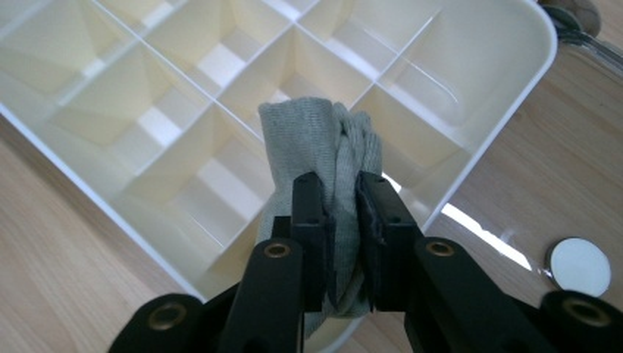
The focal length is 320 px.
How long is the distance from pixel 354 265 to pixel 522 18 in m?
0.153

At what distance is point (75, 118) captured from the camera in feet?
0.571

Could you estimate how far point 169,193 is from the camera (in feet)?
0.632

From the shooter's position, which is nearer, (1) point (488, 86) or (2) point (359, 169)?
(2) point (359, 169)

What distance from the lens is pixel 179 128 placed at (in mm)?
211

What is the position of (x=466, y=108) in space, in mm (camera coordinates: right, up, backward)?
(103, 45, -210)

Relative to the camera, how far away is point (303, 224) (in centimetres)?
7.1

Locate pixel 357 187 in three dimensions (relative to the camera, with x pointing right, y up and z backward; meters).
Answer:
(0.014, -0.003, -0.094)

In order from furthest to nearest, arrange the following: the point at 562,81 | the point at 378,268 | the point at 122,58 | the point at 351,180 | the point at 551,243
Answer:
the point at 562,81
the point at 551,243
the point at 122,58
the point at 351,180
the point at 378,268

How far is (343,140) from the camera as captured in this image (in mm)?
104

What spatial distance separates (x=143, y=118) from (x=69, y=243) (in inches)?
3.53

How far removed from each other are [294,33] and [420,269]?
0.161 m

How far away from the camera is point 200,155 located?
19.3 cm

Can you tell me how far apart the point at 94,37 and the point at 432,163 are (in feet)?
0.769

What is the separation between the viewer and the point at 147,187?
17.0 centimetres

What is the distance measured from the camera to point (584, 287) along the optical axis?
18.7 centimetres

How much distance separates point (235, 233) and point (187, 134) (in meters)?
0.066

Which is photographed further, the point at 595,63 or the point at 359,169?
the point at 595,63

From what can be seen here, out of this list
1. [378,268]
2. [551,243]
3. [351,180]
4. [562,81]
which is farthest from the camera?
[562,81]

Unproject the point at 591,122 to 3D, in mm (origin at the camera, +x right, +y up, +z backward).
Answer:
(191, 36, -216)

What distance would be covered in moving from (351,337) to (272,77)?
163mm

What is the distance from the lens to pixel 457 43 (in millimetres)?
193

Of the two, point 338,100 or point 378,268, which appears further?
point 338,100
